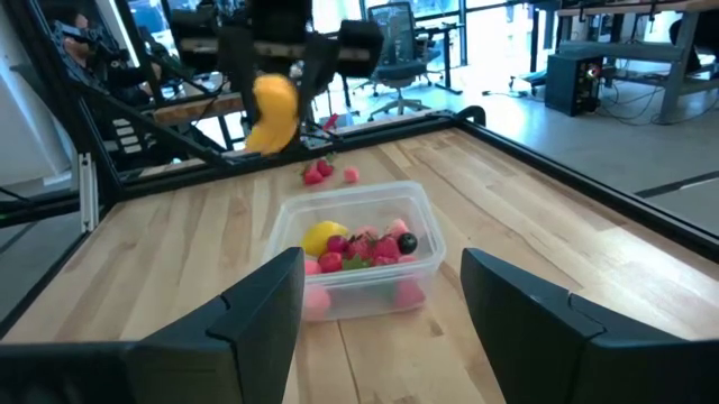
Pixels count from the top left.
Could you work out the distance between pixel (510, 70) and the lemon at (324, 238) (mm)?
Approx. 4285 millimetres

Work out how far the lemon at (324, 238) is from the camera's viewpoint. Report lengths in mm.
Approx. 417 millimetres

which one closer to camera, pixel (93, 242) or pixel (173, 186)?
Pixel (93, 242)

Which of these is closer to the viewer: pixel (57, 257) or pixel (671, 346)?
Pixel (671, 346)

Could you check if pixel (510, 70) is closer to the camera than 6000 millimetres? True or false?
True

